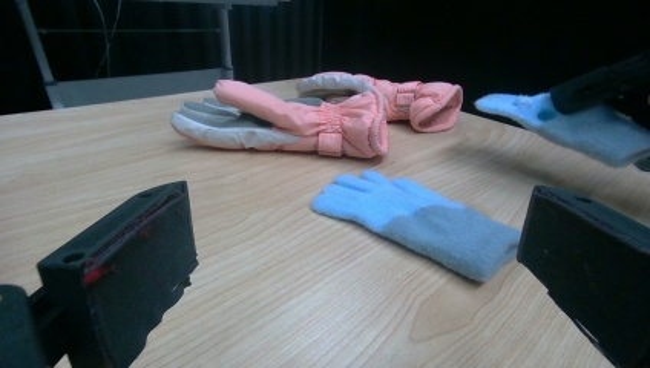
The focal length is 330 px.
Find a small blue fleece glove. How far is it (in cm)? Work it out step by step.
Position in the image: (402, 210)
Endpoints: (333, 182), (512, 260)
Size in pixels = sqrt((512 - 333)^2 + (260 - 182)^2) = 195 px
Real size ≈ 13.3 cm
Depth = focal length * real size / size in pixels = 330 * 13.3 / 195 = 22.5 cm
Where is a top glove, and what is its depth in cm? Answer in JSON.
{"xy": [423, 103], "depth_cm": 37.9}
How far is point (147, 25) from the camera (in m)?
1.564
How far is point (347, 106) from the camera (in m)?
0.326
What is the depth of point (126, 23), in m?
1.519
